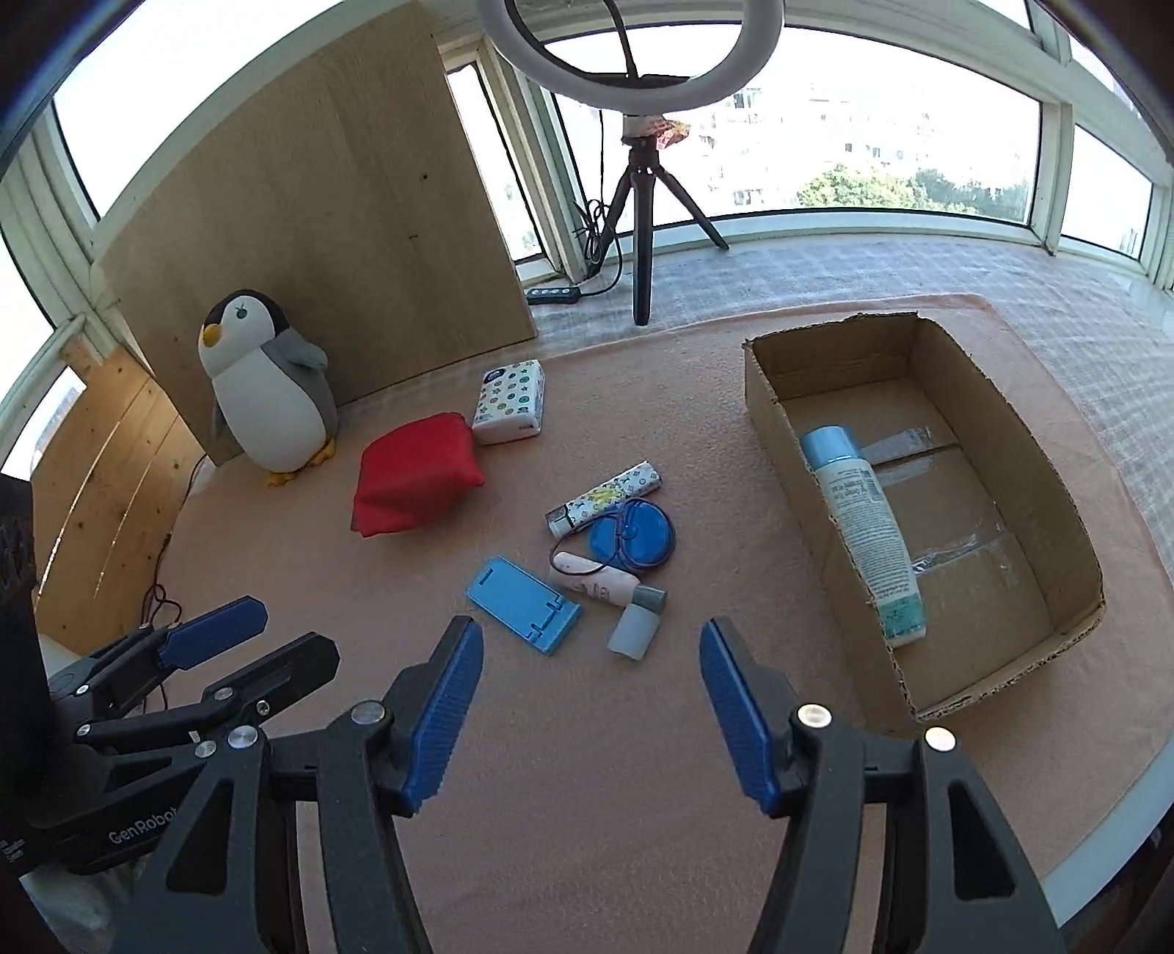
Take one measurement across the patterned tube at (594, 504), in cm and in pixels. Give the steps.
Actual size ≈ 8.1 cm
Edges: (549, 528), (656, 471)
Size in pixels = √((656 - 549)² + (528 - 471)²) = 121 px
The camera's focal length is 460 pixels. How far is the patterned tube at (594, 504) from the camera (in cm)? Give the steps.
Distance = focal length · actual size / size in pixels = 460 · 8.1 / 121 = 30.8 cm
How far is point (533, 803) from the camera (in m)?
0.216
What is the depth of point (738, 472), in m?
0.301
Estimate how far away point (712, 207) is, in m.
0.483
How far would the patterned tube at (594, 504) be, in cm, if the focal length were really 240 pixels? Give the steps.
Distance = focal length · actual size / size in pixels = 240 · 8.1 / 121 = 16.1 cm
